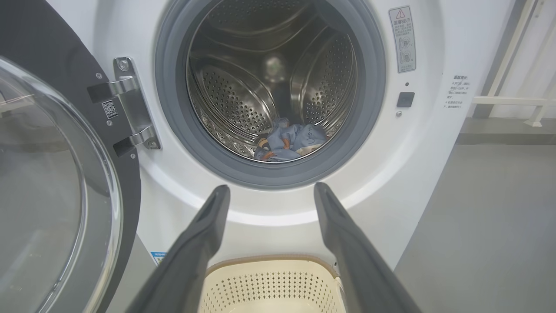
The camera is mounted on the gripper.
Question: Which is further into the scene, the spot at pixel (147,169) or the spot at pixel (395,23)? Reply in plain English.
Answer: The farther one is the spot at pixel (147,169).

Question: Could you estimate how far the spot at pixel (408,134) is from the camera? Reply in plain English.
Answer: 13.3 inches from the camera.

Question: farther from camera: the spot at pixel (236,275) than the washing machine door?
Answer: yes

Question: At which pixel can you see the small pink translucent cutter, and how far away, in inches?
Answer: I'd need a view that shows the small pink translucent cutter, and this one doesn't.

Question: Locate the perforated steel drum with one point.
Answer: (234,91)

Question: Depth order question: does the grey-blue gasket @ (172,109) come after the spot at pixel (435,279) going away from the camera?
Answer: no

